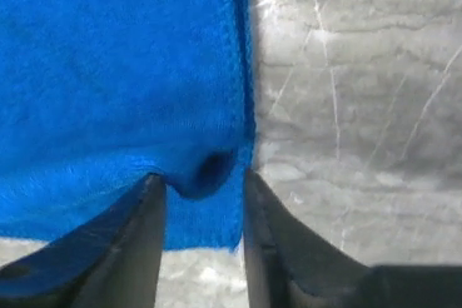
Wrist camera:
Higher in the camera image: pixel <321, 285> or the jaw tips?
In the camera image, the jaw tips appear higher than pixel <321, 285>.
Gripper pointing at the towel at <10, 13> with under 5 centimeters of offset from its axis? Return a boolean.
false
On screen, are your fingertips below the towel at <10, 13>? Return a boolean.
True.
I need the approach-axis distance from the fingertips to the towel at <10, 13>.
6.7 centimeters ahead.
